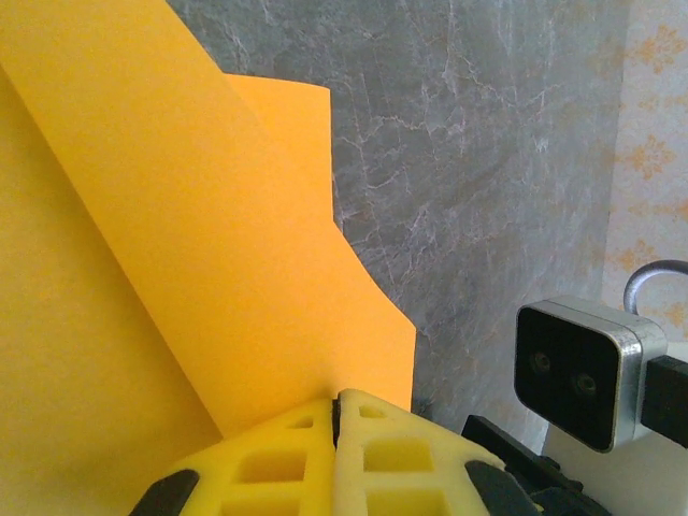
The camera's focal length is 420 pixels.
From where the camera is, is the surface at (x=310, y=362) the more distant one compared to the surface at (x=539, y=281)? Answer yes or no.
No.

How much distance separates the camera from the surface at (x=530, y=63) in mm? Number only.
240

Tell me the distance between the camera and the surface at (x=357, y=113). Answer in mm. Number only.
122

